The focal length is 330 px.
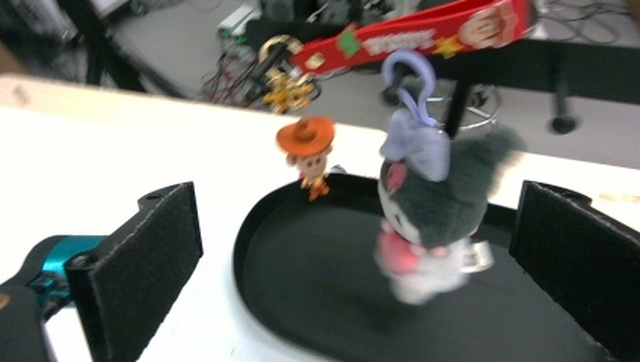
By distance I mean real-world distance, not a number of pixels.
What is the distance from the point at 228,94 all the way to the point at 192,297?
1.31 meters

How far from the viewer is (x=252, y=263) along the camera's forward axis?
0.29 meters

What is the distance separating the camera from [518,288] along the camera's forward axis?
10.31 inches

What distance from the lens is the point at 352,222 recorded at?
0.31 meters

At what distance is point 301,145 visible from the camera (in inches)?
8.67

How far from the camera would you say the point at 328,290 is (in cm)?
27.4

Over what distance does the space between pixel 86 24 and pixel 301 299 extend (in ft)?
4.33

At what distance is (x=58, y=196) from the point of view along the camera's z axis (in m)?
0.36

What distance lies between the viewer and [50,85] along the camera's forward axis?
0.52 m

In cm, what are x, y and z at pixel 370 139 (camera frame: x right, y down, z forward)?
(6.2, -5.0, 39.7)

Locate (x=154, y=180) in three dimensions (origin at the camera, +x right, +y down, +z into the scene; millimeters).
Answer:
(-183, 0, 364)

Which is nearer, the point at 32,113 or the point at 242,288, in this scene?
the point at 242,288

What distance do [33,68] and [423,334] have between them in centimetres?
179.9

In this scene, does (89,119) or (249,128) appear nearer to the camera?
(249,128)

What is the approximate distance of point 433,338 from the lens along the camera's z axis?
246 millimetres

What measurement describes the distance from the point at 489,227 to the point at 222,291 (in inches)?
9.53

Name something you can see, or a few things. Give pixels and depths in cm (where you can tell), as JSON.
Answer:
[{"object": "red printed lanyard", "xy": [423, 35]}, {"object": "black oval tray", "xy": [302, 278], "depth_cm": 28.2}]

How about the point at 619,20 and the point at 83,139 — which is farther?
the point at 619,20
